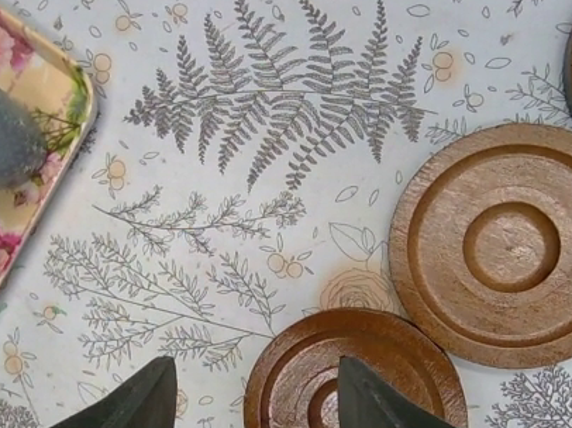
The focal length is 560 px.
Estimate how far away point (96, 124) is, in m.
0.310
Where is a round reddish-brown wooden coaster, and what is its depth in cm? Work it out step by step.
Position in the image: (521, 234)
Endpoints: (481, 131), (558, 360)
Size in pixels = √((558 − 481)² + (360 − 131)²) = 242 px
Real size ≈ 10.8 cm
Depth = focal length × real size ÷ size in pixels = 560 × 10.8 ÷ 242 = 25.0 cm
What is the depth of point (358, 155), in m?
0.272
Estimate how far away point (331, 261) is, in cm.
27.9
